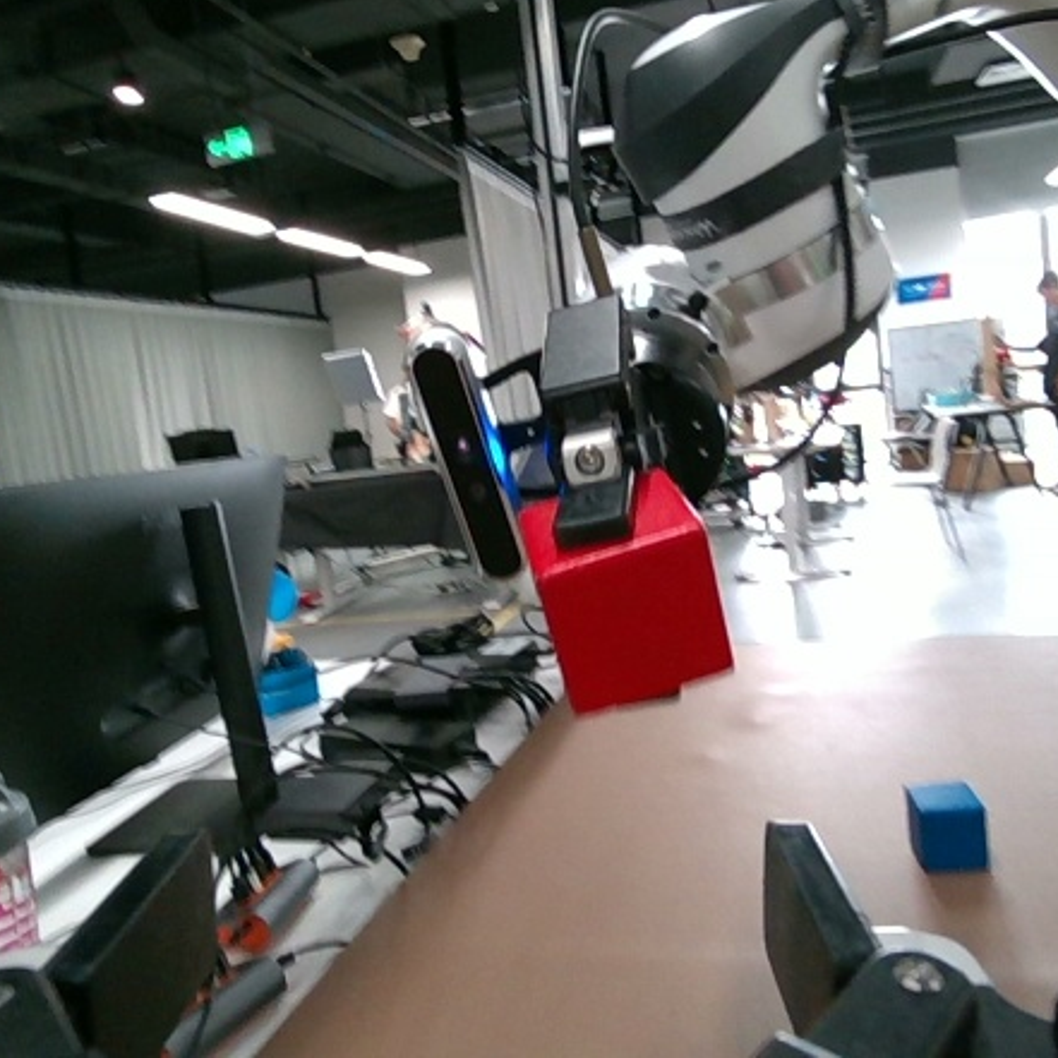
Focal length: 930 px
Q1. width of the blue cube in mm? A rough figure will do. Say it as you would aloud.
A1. fifty-six millimetres

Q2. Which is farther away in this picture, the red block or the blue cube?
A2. the blue cube

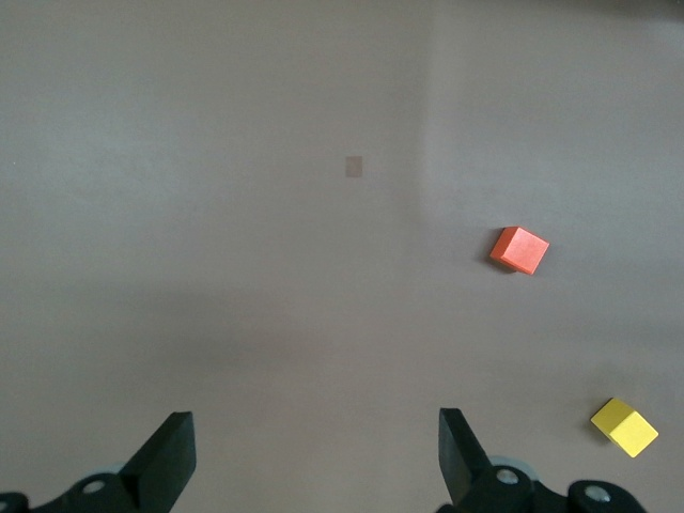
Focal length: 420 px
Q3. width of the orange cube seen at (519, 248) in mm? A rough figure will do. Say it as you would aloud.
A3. sixty-three millimetres

